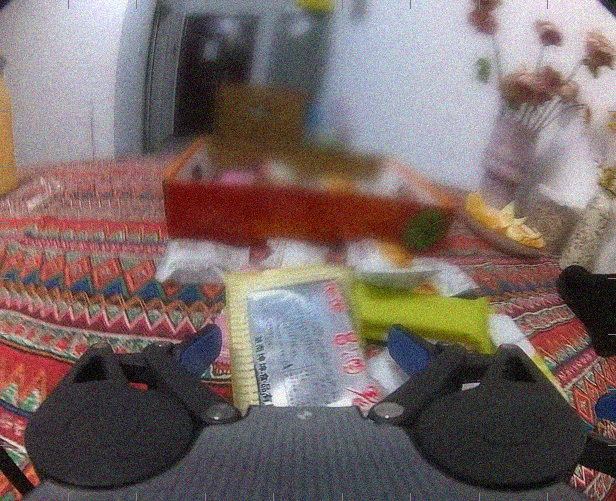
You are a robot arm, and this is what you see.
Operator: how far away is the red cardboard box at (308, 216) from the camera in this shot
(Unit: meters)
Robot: 0.285
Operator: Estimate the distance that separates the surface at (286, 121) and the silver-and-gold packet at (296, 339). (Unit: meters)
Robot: 1.110
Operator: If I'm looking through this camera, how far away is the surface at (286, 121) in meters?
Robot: 1.089
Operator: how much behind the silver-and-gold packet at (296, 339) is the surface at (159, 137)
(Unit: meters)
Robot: 3.260
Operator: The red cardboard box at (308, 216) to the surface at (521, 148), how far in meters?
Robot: 0.582
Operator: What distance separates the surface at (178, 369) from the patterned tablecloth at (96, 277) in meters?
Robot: 0.205
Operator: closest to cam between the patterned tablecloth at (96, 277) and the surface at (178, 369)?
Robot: surface at (178, 369)
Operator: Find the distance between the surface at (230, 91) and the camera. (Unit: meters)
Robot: 1.001
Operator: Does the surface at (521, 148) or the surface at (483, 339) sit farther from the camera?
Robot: surface at (521, 148)
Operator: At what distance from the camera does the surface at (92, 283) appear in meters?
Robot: 0.205
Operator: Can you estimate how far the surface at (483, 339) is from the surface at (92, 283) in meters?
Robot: 0.332
